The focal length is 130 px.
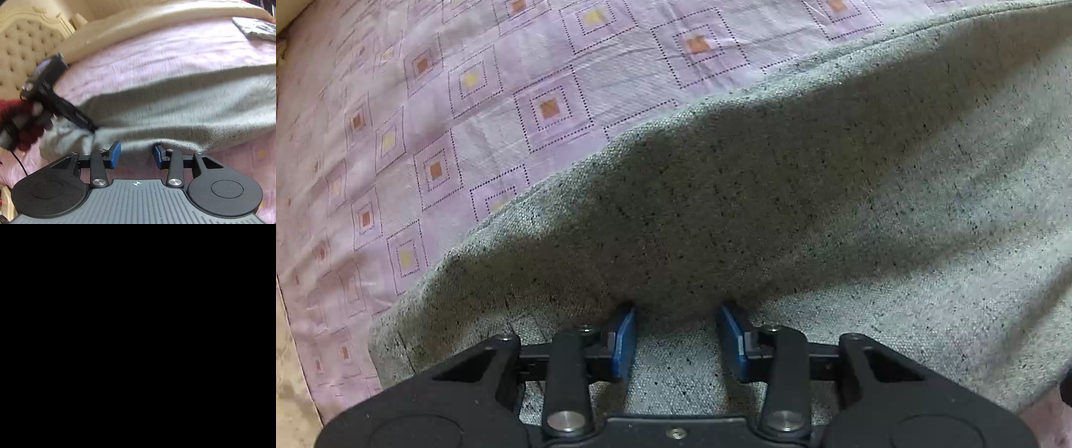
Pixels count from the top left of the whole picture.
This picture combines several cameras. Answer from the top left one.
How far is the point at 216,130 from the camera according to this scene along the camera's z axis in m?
0.159

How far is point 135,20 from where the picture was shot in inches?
24.23

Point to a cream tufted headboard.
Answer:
[25,51]

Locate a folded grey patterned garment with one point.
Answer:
[257, 29]

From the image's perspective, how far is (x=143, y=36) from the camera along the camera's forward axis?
0.560m

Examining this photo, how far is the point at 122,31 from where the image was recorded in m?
0.604

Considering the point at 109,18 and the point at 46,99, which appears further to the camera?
the point at 109,18

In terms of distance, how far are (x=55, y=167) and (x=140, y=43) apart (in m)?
0.571

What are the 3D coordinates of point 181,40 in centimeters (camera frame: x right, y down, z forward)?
(16.4, -27.3, 39.6)

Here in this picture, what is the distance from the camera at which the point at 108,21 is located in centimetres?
94.2

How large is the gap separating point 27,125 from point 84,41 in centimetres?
81.0

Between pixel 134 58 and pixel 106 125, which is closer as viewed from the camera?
pixel 106 125

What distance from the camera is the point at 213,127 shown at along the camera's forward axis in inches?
6.42

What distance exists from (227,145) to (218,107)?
0.227 feet

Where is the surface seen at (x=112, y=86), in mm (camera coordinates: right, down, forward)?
(-75, -85, 379)

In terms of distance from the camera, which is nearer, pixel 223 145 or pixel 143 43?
pixel 223 145

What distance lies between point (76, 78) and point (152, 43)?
406 millimetres

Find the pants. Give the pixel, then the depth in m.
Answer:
(172, 106), 0.234 m

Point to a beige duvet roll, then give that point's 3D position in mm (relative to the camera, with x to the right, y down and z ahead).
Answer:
[138, 22], at (7, -509, 574)

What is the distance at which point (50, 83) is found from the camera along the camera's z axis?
0.510 ft

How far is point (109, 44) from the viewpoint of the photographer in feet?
2.147
